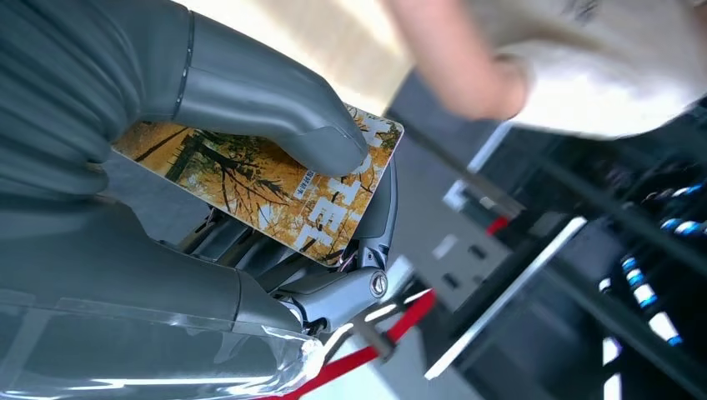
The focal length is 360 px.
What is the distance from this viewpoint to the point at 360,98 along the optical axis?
488 millimetres

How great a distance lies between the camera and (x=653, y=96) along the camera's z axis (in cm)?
47.3
